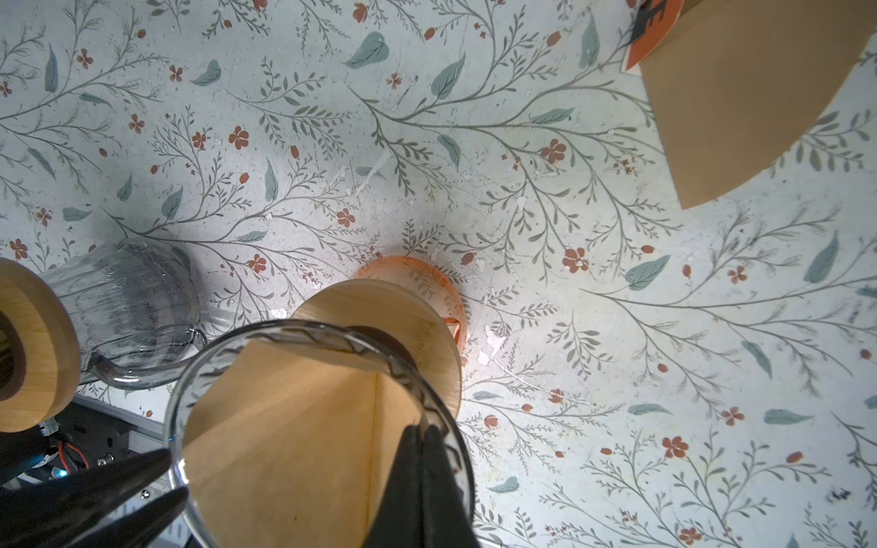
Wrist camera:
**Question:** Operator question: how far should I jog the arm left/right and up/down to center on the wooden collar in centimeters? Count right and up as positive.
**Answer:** (-0.8, +0.4)

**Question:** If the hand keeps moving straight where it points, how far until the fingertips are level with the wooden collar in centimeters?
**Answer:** 6.3

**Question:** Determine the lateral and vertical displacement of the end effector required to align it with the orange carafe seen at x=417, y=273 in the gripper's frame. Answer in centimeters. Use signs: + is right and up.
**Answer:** (-0.2, -2.0)

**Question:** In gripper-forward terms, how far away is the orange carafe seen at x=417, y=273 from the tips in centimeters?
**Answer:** 14.3

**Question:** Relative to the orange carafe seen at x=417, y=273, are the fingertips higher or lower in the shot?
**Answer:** lower

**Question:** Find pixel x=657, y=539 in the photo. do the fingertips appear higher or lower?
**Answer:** higher

